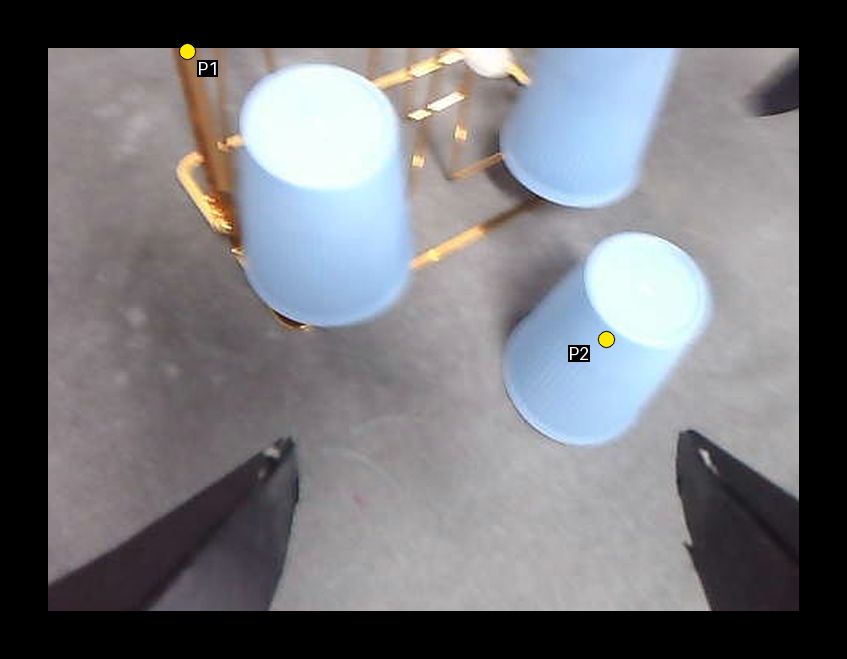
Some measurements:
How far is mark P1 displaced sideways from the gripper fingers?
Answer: 11.7 centimetres left
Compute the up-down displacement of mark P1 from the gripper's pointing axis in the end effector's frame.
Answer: 5.6 centimetres up
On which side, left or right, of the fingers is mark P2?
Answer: right
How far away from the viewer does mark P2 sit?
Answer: around 30.6 centimetres
